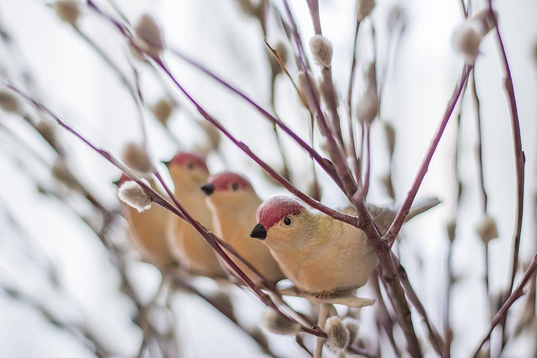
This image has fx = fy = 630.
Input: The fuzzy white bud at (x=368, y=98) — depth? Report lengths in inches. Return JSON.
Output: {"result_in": 14.3}
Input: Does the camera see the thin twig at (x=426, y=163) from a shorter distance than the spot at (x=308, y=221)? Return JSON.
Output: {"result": true}
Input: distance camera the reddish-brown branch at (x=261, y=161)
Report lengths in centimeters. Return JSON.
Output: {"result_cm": 36.4}
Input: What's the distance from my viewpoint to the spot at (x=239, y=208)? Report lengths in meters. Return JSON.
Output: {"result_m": 0.505}
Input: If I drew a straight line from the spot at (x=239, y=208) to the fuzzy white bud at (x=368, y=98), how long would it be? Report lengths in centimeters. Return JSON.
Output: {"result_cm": 17.7}
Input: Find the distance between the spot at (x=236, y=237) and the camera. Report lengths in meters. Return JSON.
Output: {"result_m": 0.503}
